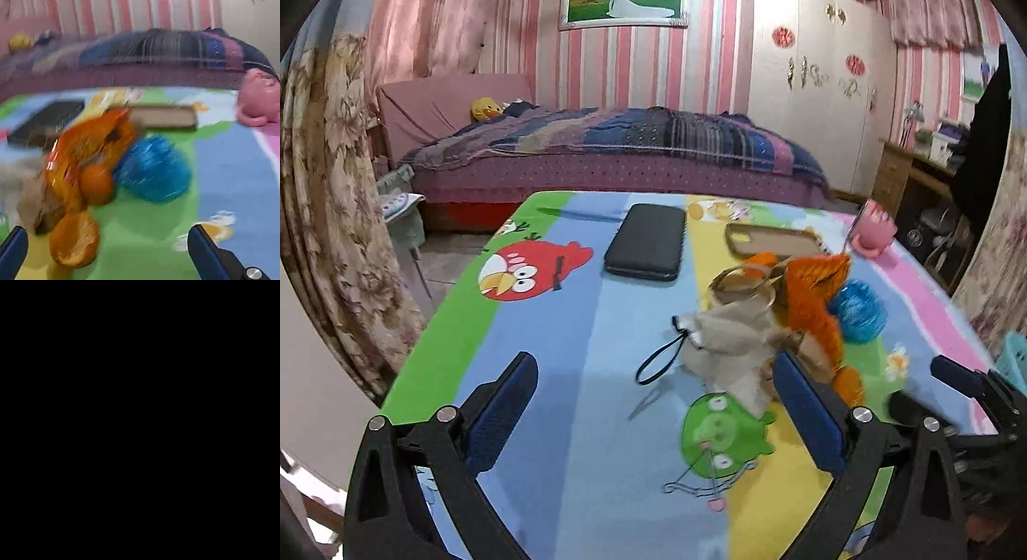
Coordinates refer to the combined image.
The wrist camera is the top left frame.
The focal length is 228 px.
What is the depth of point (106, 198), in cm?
19.6
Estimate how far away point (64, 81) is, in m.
1.196
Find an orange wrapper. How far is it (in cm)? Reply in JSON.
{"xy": [91, 147], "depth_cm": 21.0}
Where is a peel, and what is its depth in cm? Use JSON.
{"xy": [74, 240], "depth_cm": 15.3}
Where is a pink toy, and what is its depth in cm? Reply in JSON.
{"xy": [262, 99], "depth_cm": 27.3}
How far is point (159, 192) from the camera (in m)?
0.184
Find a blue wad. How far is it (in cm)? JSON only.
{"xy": [154, 169], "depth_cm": 18.3}
